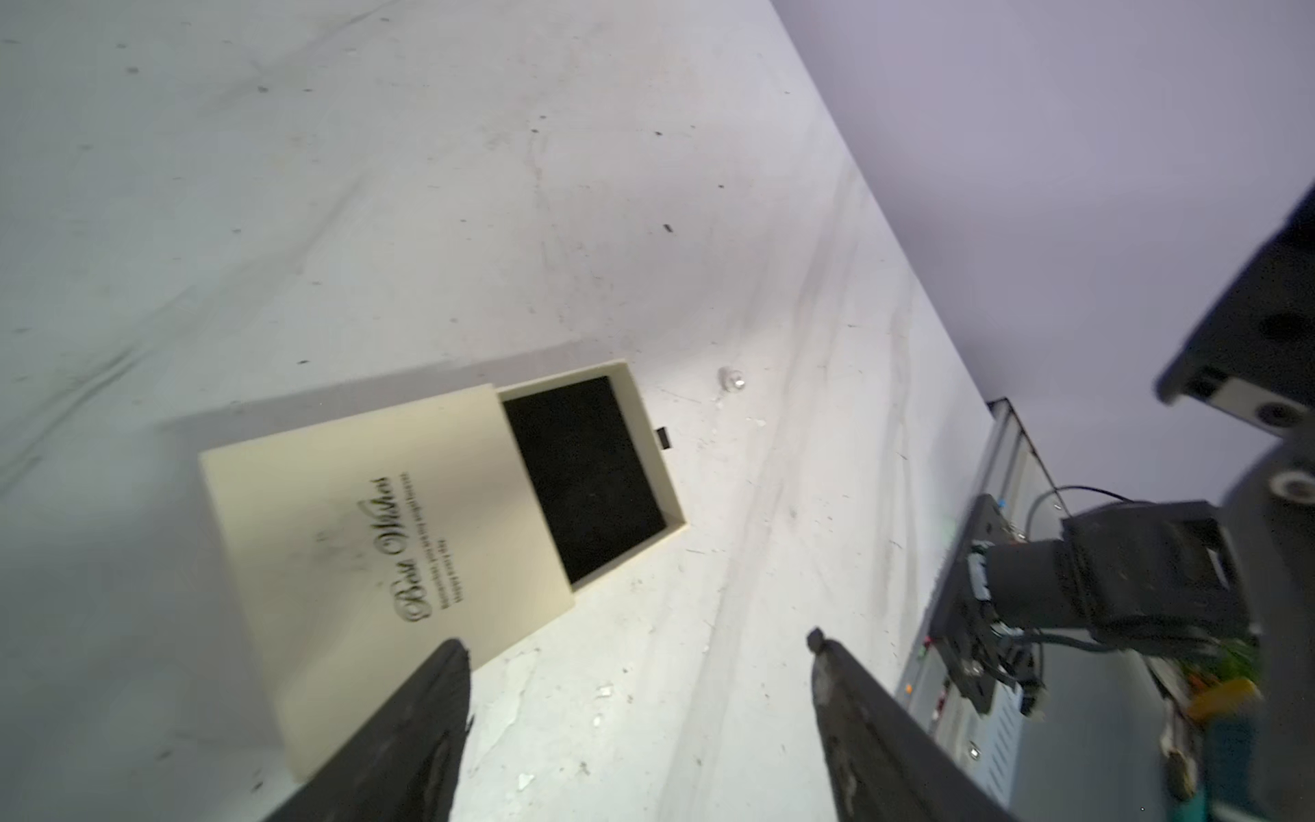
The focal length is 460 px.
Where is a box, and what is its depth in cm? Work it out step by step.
Pixel: (418, 523)
Opposite edges: (246, 618), (675, 492)
Span in the image = sqrt((675 - 246)**2 + (618 - 492)**2) = 447 px
Real span ~ 14.7 cm
Depth = focal length * real span / span in the image = 460 * 14.7 / 447 = 15.1 cm
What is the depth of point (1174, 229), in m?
0.446
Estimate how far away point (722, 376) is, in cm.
29.4
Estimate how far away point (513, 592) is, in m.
0.148
